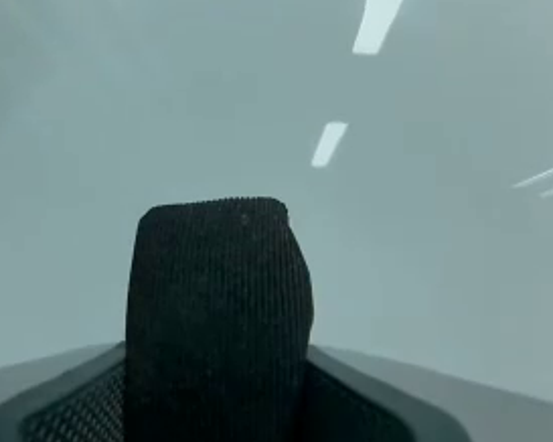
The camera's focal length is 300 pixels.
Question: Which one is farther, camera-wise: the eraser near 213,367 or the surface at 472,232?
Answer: Probably the surface at 472,232.

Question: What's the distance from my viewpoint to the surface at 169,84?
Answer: Approximately 0.164 metres.

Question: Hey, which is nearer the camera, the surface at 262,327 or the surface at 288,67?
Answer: The surface at 262,327, it seems.

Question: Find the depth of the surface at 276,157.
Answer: Maybe 0.156 metres.

